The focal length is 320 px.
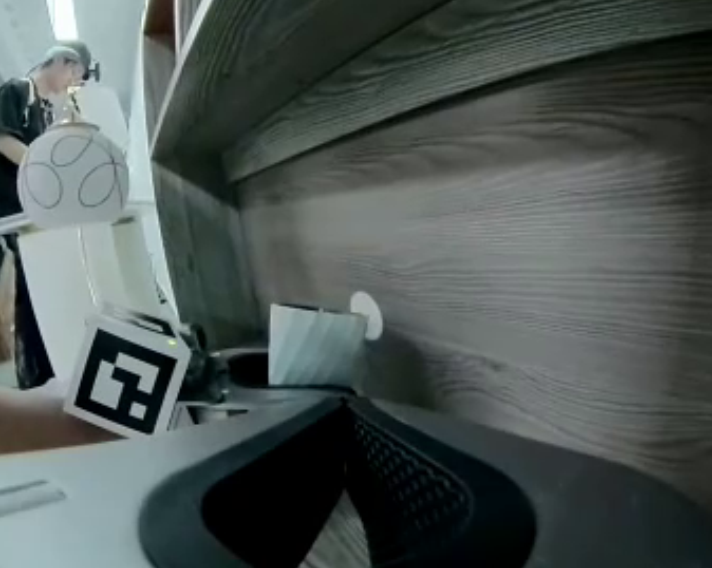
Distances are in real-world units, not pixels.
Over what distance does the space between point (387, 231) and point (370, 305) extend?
7.6 centimetres

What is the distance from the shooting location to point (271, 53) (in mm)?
177

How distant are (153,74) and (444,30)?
0.47 metres

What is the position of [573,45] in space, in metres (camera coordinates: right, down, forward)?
(0.100, -0.105, 0.105)

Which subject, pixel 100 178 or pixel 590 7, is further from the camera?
pixel 100 178

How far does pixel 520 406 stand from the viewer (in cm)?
19.5

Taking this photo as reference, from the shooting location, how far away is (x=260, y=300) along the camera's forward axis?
19.96 inches

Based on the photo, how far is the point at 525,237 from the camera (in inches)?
6.54

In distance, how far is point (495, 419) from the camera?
21.4 centimetres

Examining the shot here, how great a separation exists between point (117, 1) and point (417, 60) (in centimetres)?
294.4

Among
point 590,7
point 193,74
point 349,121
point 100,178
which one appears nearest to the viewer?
point 590,7

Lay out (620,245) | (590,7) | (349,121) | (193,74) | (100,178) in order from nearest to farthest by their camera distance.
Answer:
(590,7), (620,245), (193,74), (349,121), (100,178)

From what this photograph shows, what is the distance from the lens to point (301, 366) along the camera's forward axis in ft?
0.76

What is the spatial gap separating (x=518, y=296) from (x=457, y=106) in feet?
0.40

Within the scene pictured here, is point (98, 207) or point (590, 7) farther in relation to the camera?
point (98, 207)

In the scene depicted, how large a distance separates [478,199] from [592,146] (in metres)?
0.07

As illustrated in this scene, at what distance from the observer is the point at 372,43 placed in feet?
0.60

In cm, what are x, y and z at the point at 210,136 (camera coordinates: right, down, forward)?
(-18.0, -17.9, 34.6)

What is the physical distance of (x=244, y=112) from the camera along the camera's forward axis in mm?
291

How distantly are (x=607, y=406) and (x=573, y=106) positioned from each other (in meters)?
0.16

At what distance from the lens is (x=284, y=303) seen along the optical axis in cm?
44.2

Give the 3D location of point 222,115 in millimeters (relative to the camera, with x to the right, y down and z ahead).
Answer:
(-136, -169, 282)

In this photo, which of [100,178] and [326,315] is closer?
[326,315]
